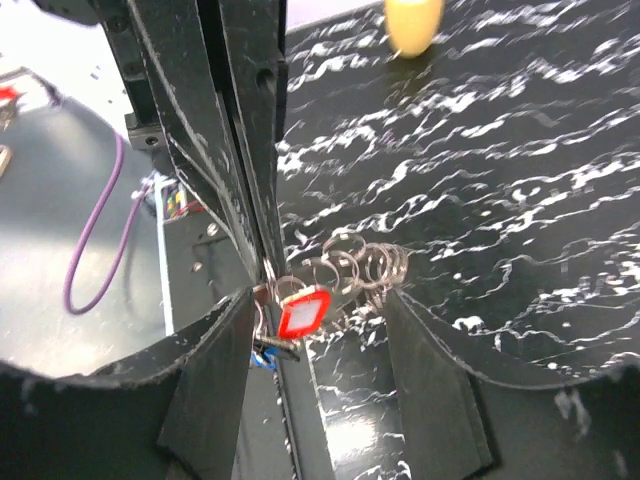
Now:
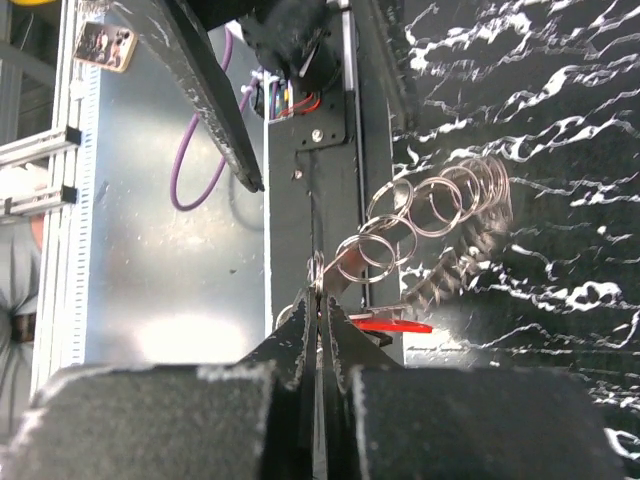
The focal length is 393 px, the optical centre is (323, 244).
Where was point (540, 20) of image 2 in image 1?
[379, 130]
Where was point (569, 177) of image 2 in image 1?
[425, 239]
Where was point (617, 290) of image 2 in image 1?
[480, 321]
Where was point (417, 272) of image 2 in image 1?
[322, 338]
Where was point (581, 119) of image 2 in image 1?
[424, 196]
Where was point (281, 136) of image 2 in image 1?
[177, 233]
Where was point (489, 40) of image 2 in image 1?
[345, 145]
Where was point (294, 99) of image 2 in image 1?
[187, 199]
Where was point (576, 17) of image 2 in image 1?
[404, 127]
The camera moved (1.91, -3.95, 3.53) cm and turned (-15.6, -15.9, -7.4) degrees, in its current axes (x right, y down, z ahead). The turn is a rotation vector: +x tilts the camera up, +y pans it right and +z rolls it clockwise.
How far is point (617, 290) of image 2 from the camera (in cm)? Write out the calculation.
Match in image 1: (480, 321)
Lens distortion: small
With the camera's turn undone = (480, 321) rotated by (15.6, 15.9, 7.4) degrees = (614, 246)
Shift in y = 246 - 290 = -44 px
Pixels from centre = 246 - 244 = 2 px
Depth = (focal length × move down - pixels from centre × move ahead) / shift = (393 × (-3.95) - 2 × 3.53) / (-44) = (-1552.35 - 7.06) / (-44) = -1559.41 / (-44) = 35.4 cm
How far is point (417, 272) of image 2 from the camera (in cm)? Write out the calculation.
Match in image 1: (322, 338)
Lens distortion: small
With the camera's turn undone = (322, 338) rotated by (15.6, 15.9, 7.4) degrees = (427, 236)
Shift in y = 236 - 272 = -36 px
Pixels from centre = 236 - 244 = -8 px
Depth = (focal length × move down - pixels from centre × move ahead) / shift = (393 × (-3.95) - (-8) × 3.53) / (-36) = (-1552.35 - (-28.24)) / (-36) = -1524.11 / (-36) = 42.3 cm
